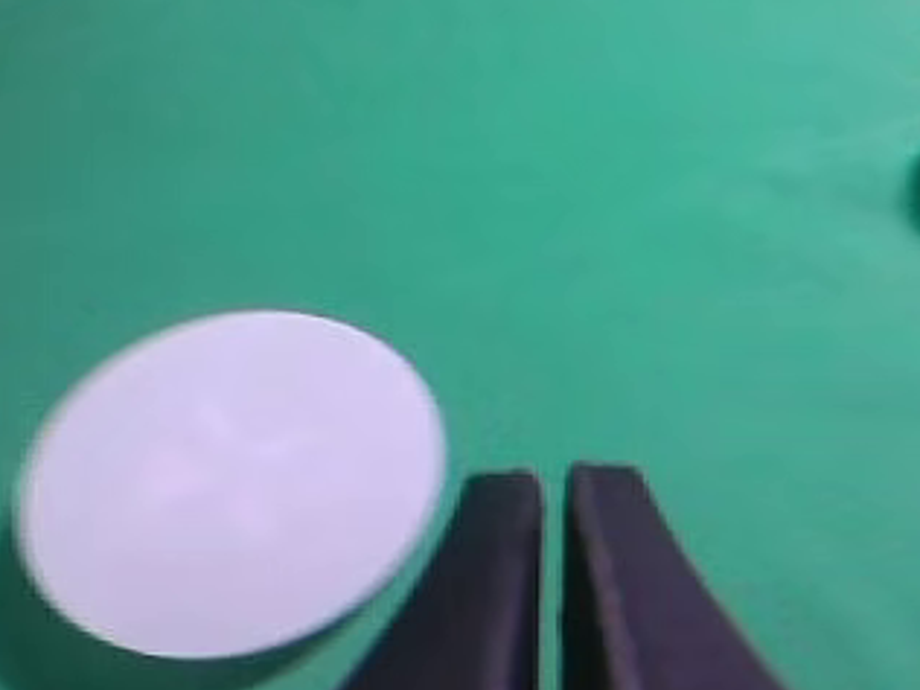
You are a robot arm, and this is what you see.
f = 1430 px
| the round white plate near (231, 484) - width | 12.0 centimeters |
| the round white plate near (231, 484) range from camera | 40.6 centimeters |
